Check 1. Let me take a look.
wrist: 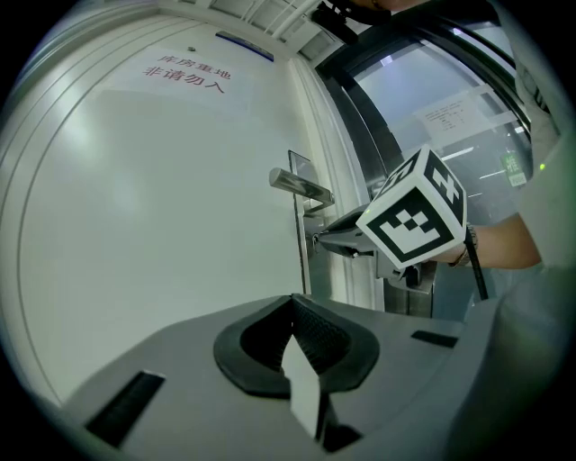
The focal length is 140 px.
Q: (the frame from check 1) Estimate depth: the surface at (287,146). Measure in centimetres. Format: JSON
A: {"answer_cm": 27.4}
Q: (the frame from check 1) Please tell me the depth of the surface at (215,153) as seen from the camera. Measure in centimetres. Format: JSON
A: {"answer_cm": 17.0}
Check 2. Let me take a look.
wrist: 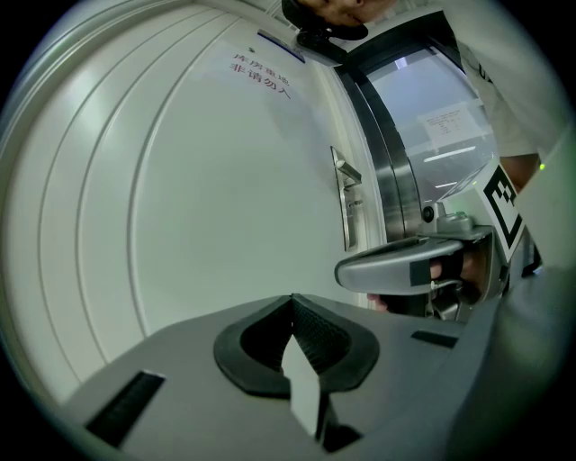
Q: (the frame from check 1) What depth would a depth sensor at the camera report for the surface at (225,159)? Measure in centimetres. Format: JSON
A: {"answer_cm": 17.9}
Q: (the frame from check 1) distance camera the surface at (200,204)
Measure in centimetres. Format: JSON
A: {"answer_cm": 14.8}
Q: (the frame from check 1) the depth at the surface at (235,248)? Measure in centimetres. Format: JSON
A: {"answer_cm": 16.6}
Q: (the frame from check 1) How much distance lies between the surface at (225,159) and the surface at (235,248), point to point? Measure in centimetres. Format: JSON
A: {"answer_cm": 13.2}
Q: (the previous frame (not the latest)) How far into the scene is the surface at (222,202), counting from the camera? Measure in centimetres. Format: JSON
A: {"answer_cm": 16.7}
